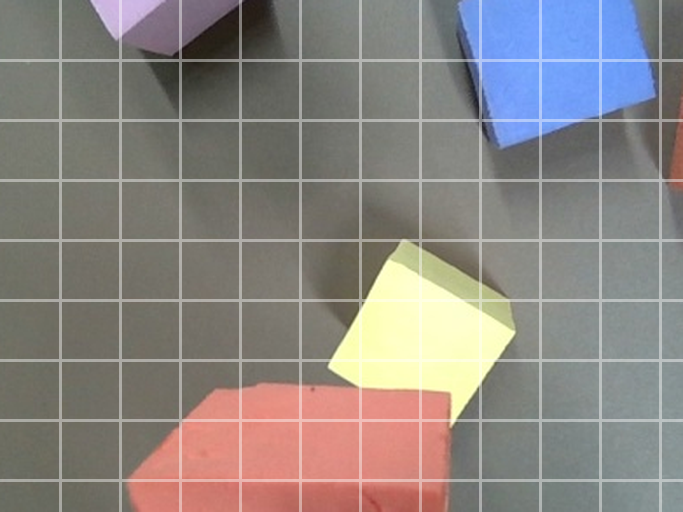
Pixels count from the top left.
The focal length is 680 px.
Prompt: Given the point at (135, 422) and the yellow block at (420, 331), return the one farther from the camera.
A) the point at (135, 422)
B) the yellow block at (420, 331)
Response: A) the point at (135, 422)

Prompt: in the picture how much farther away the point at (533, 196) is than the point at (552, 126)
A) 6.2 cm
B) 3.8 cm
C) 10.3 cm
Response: A) 6.2 cm

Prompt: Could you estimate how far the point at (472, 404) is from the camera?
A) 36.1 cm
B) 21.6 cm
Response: A) 36.1 cm

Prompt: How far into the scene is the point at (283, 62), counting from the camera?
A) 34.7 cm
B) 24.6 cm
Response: A) 34.7 cm

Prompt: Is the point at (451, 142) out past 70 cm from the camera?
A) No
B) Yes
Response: A) No

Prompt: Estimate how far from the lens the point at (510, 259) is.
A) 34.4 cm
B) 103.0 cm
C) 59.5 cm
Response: A) 34.4 cm

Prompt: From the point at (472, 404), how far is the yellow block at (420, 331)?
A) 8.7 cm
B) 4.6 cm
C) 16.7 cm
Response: A) 8.7 cm

